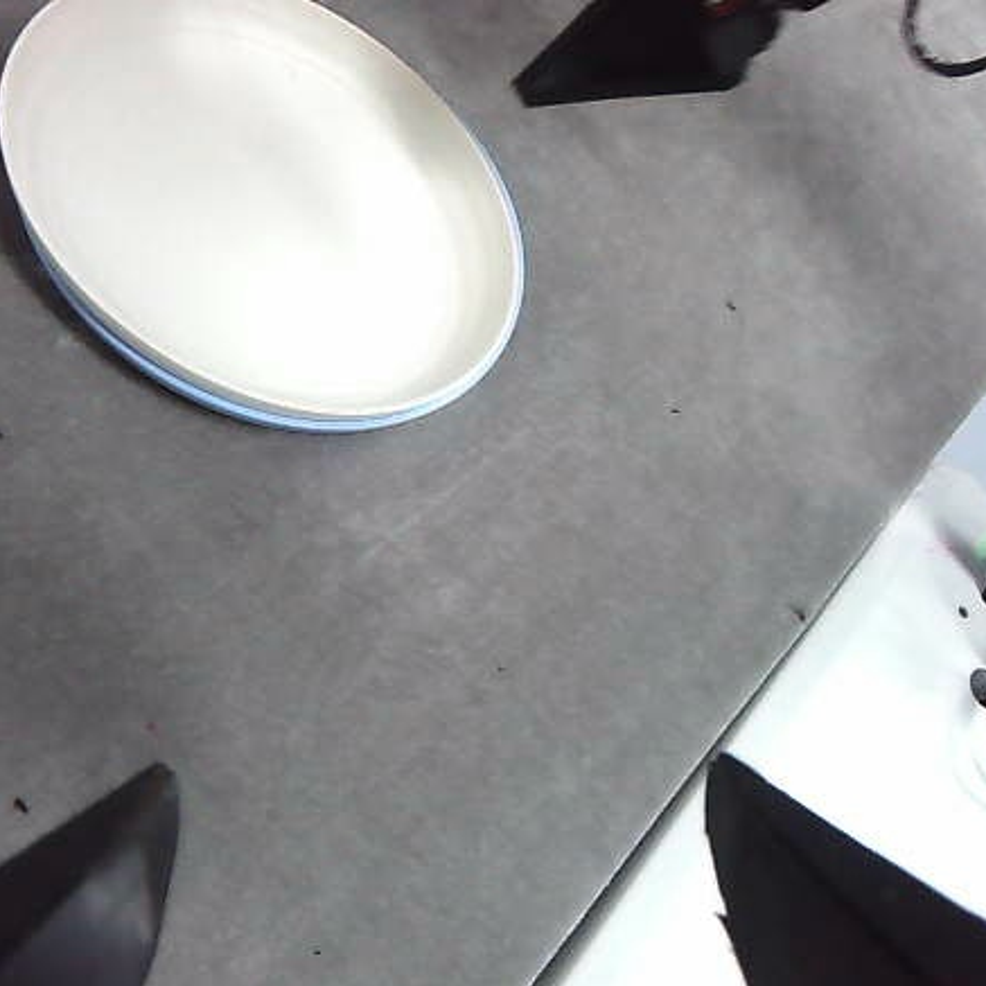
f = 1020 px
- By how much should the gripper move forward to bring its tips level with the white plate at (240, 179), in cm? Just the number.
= 34.0
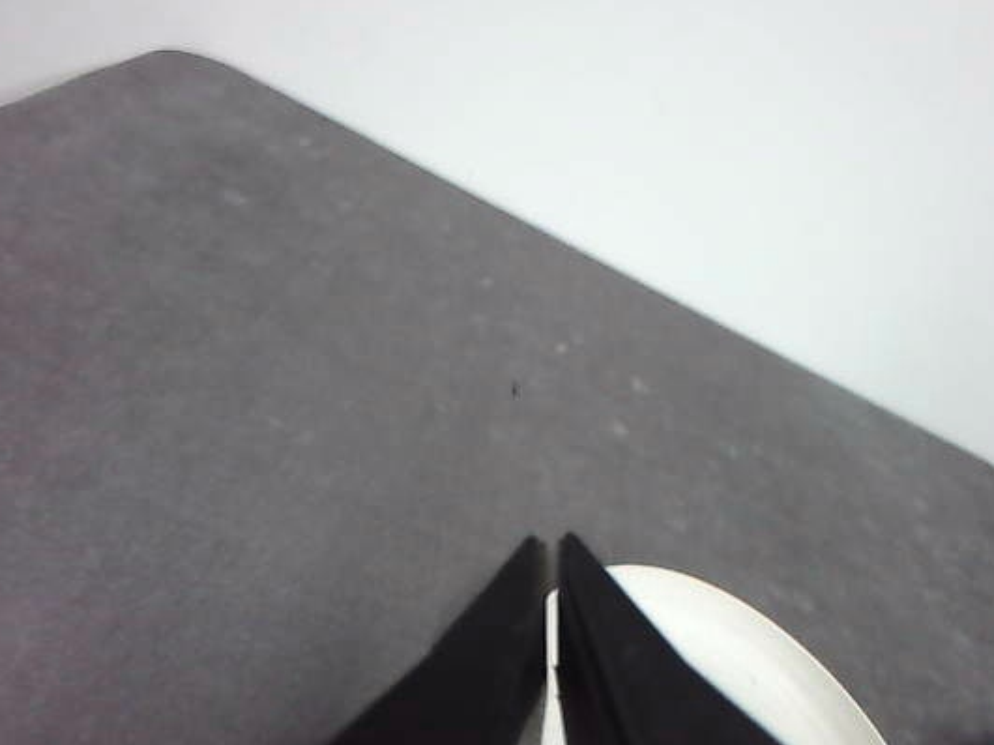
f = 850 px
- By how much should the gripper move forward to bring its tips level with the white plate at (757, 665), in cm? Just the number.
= 22.9
